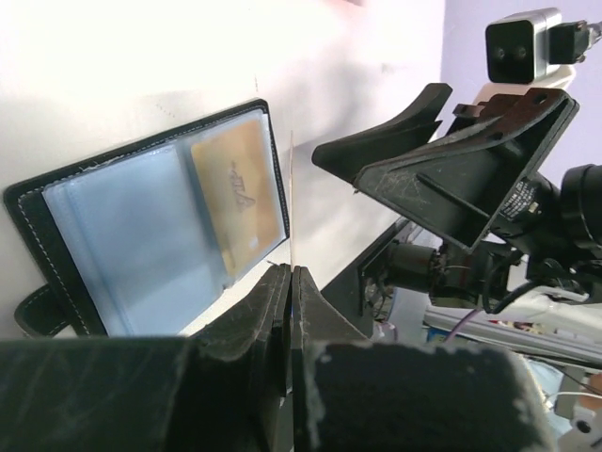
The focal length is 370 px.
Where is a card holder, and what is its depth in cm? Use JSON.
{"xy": [138, 233], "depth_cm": 17.3}
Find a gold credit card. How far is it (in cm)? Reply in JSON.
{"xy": [232, 165], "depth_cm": 21.9}
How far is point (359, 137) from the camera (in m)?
0.261
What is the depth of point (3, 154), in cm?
12.9
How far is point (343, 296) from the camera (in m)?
0.409
